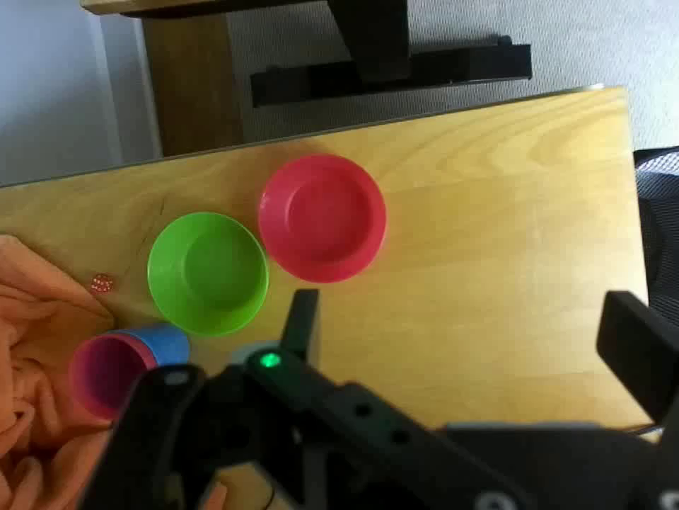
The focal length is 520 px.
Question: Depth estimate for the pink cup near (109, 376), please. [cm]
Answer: 50.7 cm

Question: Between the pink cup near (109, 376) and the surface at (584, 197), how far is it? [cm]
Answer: 48.4 cm

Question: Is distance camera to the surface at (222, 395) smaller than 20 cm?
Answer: yes

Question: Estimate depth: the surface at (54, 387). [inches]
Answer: 22.0 in

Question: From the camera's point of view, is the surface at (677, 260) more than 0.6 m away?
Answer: yes

